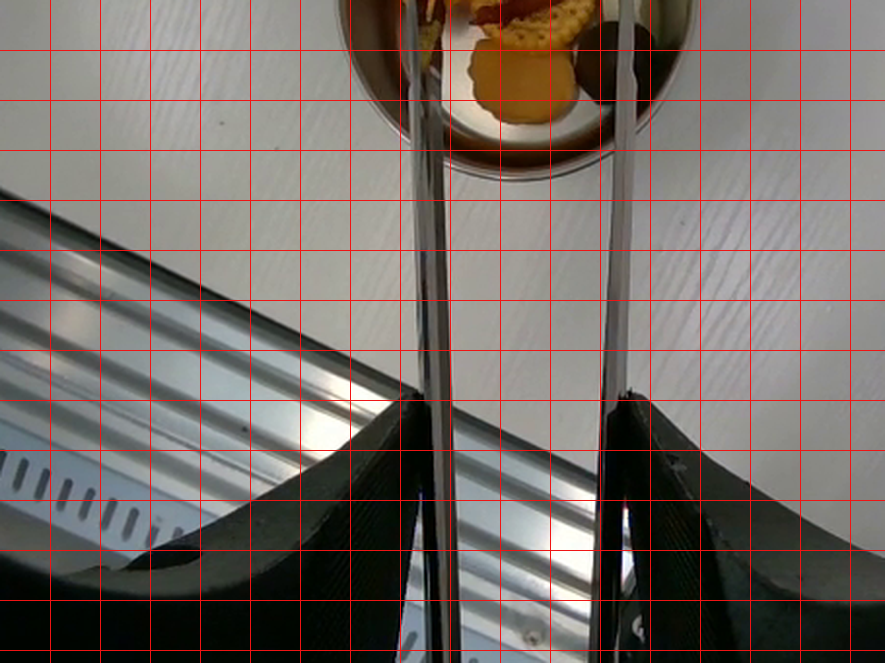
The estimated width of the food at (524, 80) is 3cm.
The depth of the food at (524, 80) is 29cm.
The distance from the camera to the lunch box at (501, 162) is 30cm.
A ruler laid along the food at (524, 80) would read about 4cm.
